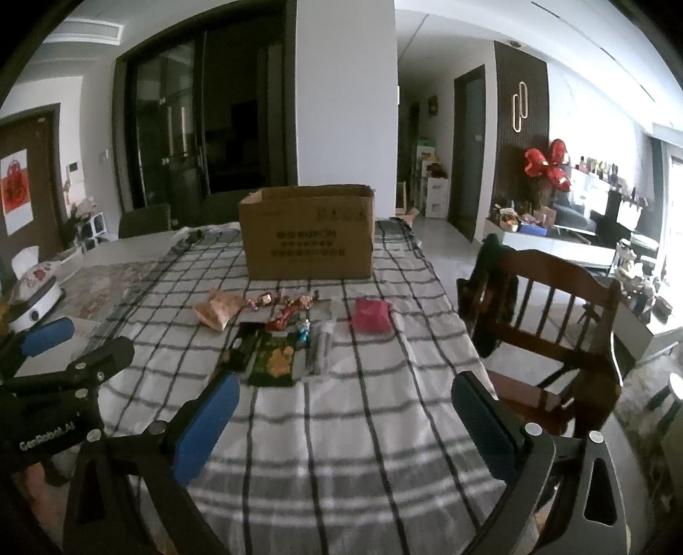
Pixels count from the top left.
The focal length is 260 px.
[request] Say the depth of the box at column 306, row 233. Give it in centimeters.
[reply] 43
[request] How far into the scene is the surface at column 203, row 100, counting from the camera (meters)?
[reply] 1.27
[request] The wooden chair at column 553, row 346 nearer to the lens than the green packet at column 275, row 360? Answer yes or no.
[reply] no
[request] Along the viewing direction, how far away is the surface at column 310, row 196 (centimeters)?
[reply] 53
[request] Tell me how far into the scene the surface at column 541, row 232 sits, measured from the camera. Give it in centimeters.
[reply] 193
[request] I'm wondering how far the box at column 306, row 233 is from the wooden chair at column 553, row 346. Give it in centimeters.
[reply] 58
